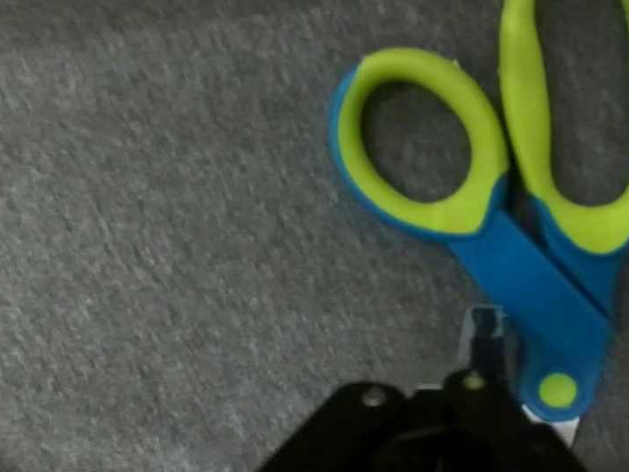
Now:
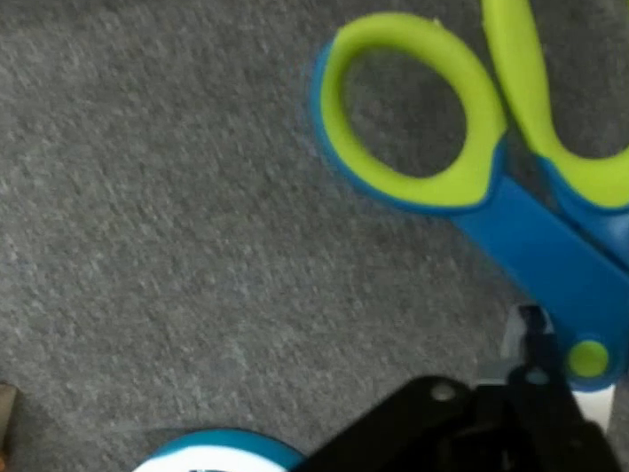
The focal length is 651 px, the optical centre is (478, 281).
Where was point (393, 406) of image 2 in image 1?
on the gripper
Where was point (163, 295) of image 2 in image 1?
[162, 347]
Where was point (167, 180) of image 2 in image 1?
[168, 222]
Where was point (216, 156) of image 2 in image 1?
[224, 198]
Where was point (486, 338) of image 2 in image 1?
hidden
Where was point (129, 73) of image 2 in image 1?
[133, 101]
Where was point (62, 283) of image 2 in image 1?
[44, 330]
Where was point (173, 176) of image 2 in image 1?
[175, 217]
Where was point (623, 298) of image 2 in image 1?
moved
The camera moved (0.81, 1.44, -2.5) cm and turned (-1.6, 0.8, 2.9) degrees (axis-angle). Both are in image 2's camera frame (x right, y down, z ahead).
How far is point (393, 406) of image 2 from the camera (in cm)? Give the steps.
Match in image 1: it moves with the camera, so can't triangulate
Estimated depth ~ 11.4 cm
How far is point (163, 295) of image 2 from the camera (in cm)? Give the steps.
Match in image 1: (162, 347)
Lens distortion: small
Corrected for the turn = (162, 347) rotated by (1.6, -0.8, -2.9) degrees = (155, 345)
Parallax in y = 345 - 295 = 50 px
Pixels from centre = 345 - 281 = 64 px
Depth = (focal length * move down - pixels from centre * move ahead) / parallax = (651 * 1.44 - 64 * (-2.5)) / 50 = (937.44 - (-160)) / 50 = 1097.44 / 50 = 21.9 cm
